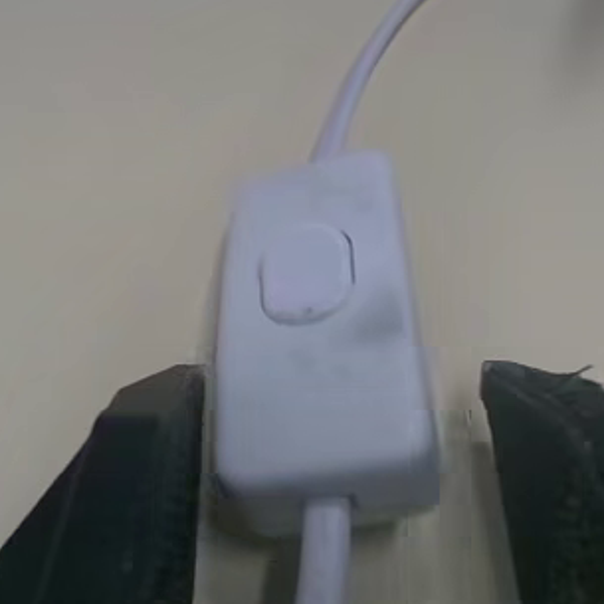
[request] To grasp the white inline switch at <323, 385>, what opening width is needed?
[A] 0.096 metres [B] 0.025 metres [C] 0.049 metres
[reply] B
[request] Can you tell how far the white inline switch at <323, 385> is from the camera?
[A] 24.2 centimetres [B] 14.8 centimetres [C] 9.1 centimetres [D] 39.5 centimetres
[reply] C
